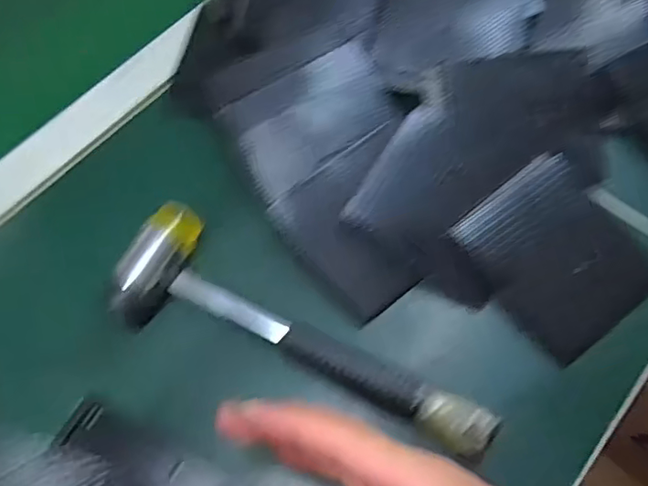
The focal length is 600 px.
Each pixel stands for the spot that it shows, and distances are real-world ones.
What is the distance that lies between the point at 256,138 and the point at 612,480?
68.2 centimetres

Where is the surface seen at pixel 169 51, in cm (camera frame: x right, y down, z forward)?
(-12.4, -15.4, 48.1)

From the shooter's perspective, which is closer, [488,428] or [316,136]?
[488,428]

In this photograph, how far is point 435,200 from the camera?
1.325 feet

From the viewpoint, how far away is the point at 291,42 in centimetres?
47.4

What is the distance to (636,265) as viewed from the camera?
15.58 inches

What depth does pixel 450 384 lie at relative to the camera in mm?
382

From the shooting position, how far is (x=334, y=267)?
0.396 metres

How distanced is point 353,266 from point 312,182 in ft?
0.219

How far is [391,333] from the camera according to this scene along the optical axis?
1.276 ft

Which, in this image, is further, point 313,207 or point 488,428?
point 313,207

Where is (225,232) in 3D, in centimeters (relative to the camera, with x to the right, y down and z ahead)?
(-6.8, -0.7, 41.4)

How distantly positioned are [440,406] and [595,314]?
0.127m

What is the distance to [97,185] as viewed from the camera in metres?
0.429

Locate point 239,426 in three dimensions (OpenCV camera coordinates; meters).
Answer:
(-0.037, 0.080, 0.262)

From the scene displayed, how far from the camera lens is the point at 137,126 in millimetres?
460

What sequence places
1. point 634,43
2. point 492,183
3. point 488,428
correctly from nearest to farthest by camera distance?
point 488,428
point 492,183
point 634,43

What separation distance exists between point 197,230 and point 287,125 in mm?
101

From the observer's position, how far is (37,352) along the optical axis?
0.404 meters

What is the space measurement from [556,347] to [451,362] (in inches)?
2.69

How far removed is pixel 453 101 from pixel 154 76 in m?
0.235

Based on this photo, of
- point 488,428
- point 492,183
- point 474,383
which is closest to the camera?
point 488,428

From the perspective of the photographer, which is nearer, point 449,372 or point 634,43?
point 449,372
